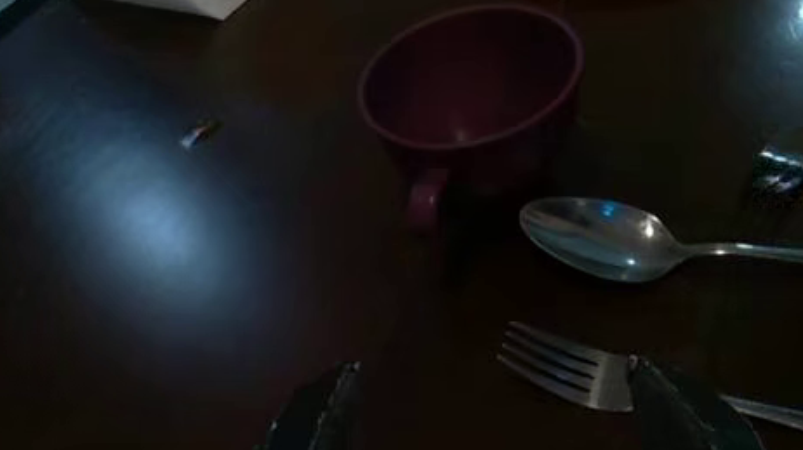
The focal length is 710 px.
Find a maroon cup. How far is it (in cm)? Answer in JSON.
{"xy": [466, 96], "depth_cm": 32.5}
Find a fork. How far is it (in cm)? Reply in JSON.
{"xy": [583, 374], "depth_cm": 25.0}
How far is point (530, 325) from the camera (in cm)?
26.8
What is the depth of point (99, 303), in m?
0.340
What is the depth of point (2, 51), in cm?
54.1
